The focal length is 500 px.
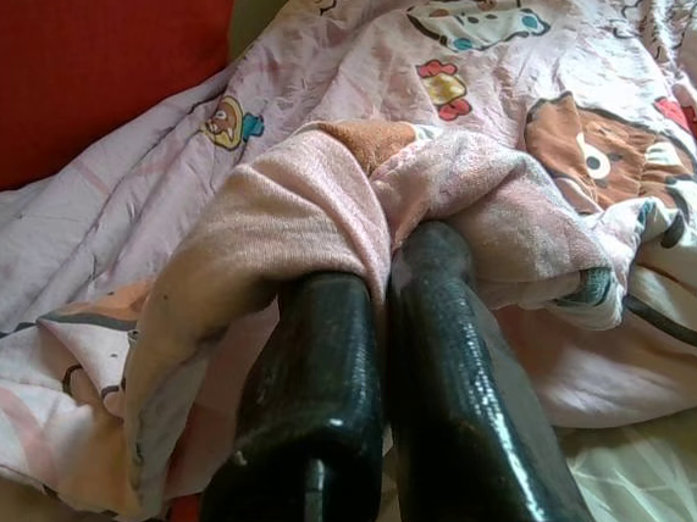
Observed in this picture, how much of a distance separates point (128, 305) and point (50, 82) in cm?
22.2

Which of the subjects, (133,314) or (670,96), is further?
(670,96)

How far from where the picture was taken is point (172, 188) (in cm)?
46.2

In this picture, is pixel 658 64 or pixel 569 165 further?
pixel 658 64

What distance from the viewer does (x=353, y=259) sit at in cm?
7.4

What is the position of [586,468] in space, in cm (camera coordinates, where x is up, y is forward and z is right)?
(-13.8, 32.3, 15.8)

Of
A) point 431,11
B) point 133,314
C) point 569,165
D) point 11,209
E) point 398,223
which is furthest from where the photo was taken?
point 431,11

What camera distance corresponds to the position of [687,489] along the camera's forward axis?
316mm

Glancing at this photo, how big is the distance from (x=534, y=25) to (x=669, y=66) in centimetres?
19.7

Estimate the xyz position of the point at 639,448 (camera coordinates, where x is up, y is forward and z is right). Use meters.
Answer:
(-0.128, 0.332, 0.199)

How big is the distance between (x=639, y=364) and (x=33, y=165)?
1.724 ft

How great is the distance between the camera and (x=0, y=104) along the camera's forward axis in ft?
1.24

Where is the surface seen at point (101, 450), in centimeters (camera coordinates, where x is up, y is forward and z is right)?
(-10.3, 27.0, -13.4)

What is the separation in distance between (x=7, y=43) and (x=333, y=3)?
1.660ft

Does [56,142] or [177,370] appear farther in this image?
[56,142]

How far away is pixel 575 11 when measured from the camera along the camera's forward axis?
73.4 centimetres

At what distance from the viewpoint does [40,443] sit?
0.865 feet

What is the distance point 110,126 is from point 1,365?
29.8 cm

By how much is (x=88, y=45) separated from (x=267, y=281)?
44.3 centimetres

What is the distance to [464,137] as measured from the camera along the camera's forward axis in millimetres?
109

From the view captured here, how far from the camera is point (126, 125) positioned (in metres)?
0.51

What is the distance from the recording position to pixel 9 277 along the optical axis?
358 mm

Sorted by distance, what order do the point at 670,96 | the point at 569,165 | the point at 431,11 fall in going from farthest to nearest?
the point at 431,11
the point at 670,96
the point at 569,165
